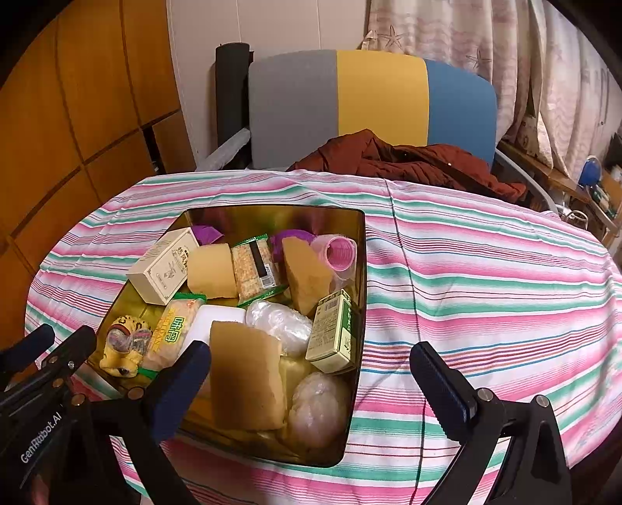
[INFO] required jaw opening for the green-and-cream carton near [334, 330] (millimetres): 35
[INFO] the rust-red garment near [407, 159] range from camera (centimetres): 54.7
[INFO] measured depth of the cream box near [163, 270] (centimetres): 23.9
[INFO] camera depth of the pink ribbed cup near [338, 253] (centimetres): 22.4
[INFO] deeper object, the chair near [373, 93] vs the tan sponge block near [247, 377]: chair
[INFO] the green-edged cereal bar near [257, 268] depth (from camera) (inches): 10.7
